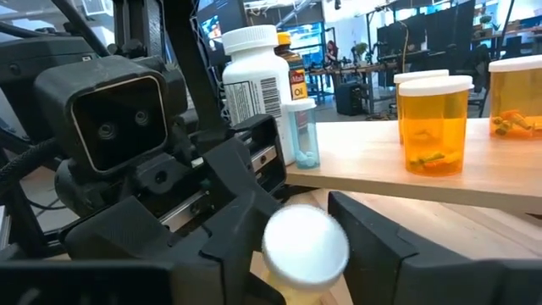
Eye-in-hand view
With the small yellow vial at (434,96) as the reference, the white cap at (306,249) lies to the left in the picture.
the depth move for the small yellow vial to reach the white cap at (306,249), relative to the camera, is closer
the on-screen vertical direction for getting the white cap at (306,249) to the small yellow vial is up
